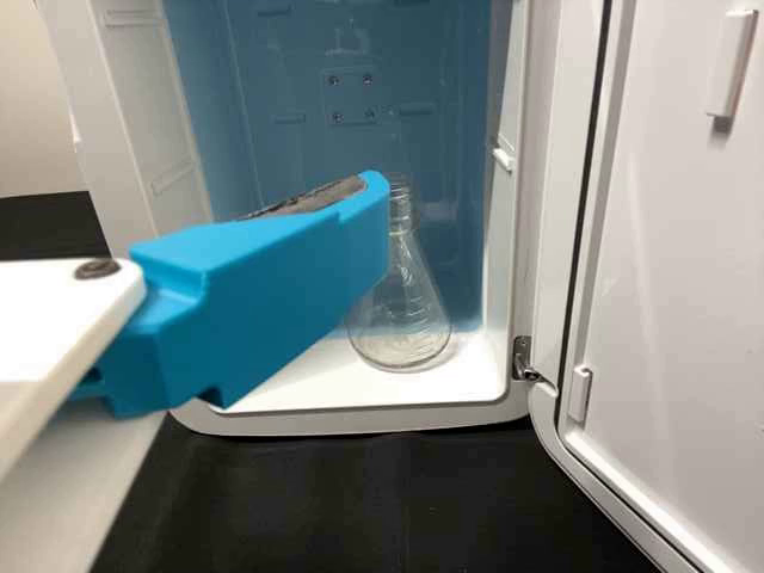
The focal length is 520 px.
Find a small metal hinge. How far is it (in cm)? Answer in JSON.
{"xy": [523, 370], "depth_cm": 33.2}
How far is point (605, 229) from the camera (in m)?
0.253
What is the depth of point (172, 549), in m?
0.302
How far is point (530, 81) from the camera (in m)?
0.264
